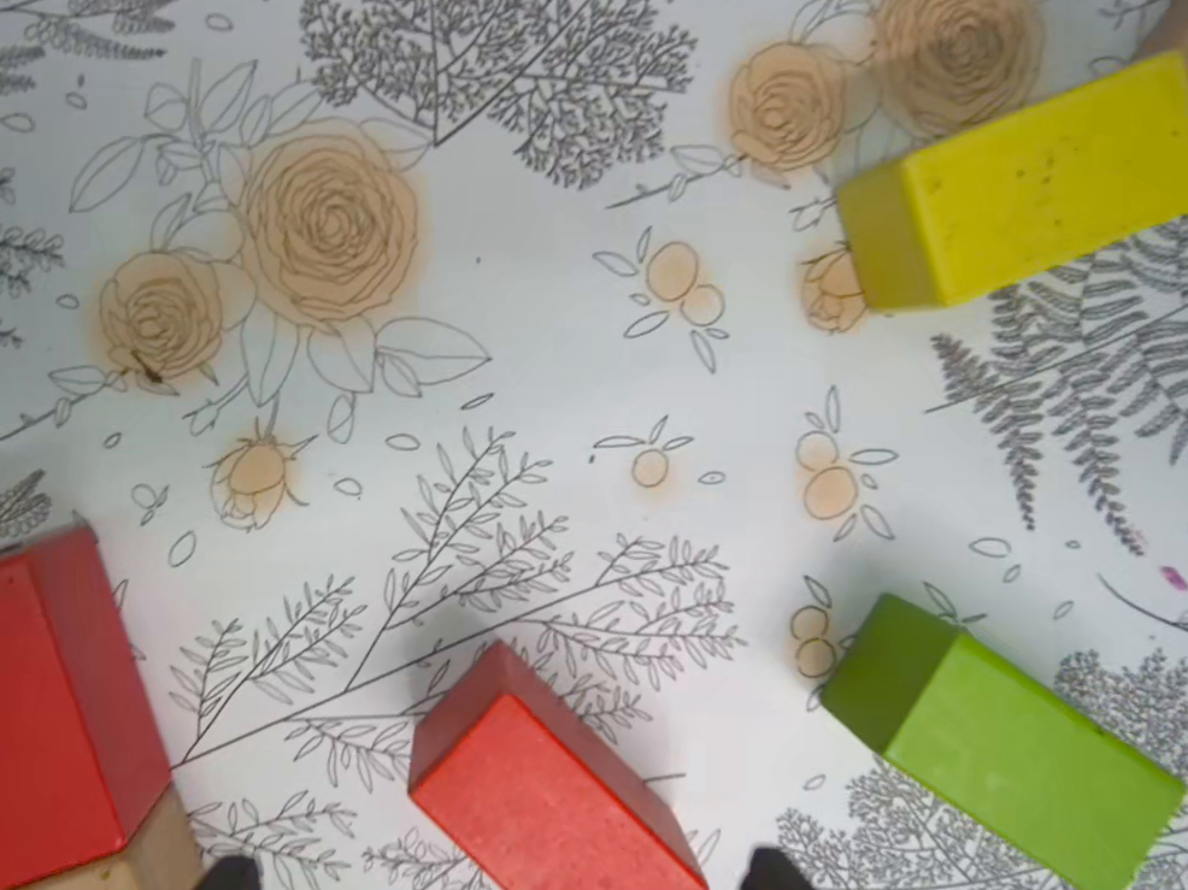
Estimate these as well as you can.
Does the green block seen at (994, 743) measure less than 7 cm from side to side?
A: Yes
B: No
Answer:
A
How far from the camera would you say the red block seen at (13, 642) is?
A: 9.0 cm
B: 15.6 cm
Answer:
B
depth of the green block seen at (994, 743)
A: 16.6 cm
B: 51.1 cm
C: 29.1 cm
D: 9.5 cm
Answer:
A
